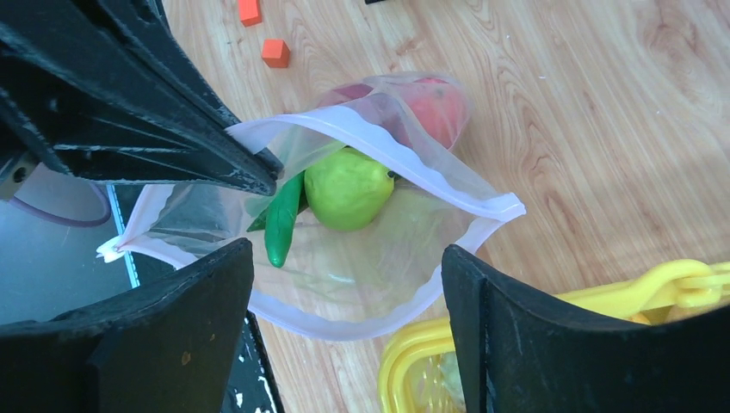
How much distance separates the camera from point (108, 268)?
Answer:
approximately 46.4 cm
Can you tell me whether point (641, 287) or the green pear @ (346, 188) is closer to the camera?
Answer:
point (641, 287)
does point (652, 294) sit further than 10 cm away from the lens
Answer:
yep
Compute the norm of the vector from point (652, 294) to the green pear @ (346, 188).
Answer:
approximately 19.5 cm
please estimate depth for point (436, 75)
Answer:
approximately 39.4 cm
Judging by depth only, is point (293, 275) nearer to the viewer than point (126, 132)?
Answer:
nope
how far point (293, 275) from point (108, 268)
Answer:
approximately 24.6 cm
